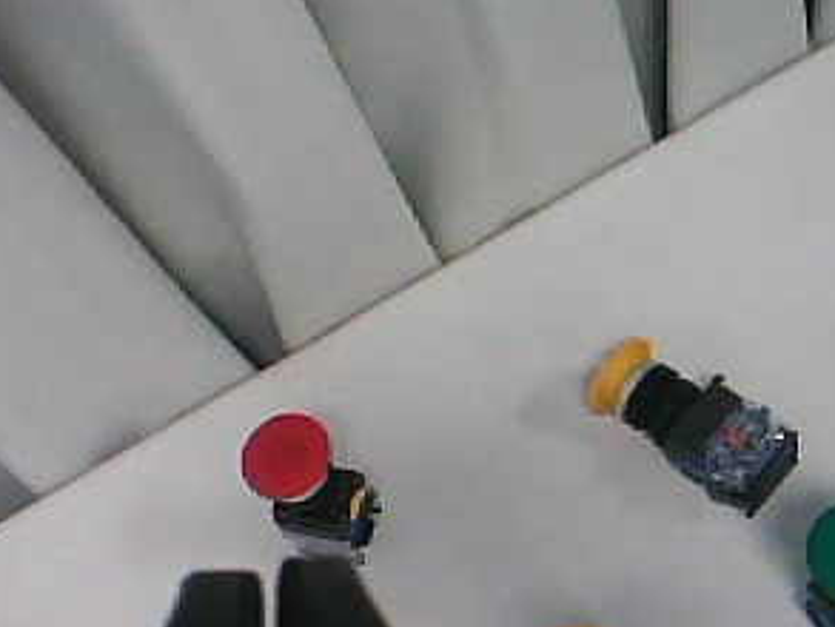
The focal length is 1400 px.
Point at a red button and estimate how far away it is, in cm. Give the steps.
Position in the image: (289, 446)
Endpoints: (243, 457), (329, 457)
Apparent span = 329 - 243 = 86 px
Actual span ≈ 3.6 cm
Distance = focal length · actual span / apparent span = 1400 · 3.6 / 86 = 58.6 cm
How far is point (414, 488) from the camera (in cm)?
62.6
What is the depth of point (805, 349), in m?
0.593
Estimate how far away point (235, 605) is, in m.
0.104
